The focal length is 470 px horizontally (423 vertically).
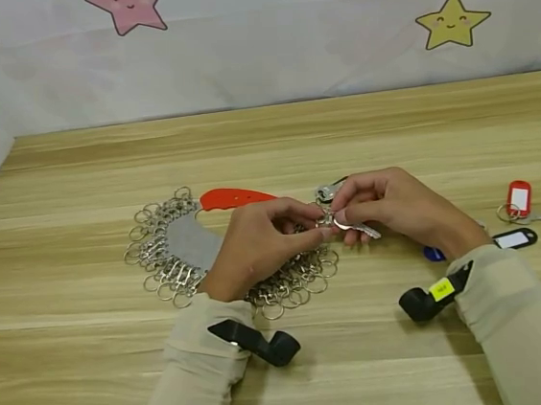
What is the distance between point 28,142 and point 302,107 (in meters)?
0.437

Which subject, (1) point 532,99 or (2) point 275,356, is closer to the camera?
(2) point 275,356

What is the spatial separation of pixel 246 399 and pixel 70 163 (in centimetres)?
45.7

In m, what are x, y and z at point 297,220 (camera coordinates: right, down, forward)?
(0.030, 0.022, 0.529)

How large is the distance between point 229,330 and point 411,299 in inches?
6.62

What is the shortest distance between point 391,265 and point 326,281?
0.071 meters

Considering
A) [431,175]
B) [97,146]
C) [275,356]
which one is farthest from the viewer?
[97,146]

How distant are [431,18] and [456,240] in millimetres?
338

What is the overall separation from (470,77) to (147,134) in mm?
486

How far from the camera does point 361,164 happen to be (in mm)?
590

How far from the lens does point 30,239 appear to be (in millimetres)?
608

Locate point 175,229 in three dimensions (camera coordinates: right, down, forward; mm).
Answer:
(-116, 36, 577)

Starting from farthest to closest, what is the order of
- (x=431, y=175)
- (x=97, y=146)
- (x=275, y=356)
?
(x=97, y=146), (x=431, y=175), (x=275, y=356)

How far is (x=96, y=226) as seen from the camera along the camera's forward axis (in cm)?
60.2

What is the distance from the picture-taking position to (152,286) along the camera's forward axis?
21.03 inches

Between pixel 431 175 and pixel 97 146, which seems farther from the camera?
pixel 97 146

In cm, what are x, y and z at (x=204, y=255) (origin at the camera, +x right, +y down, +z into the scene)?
(-7.6, 6.7, 54.7)

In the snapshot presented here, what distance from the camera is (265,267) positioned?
1.547 ft

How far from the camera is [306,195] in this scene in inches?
22.53

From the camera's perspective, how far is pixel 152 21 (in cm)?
58.8

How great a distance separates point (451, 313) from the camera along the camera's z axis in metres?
0.462

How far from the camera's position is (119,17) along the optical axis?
585 mm

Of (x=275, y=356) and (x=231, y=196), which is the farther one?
(x=231, y=196)
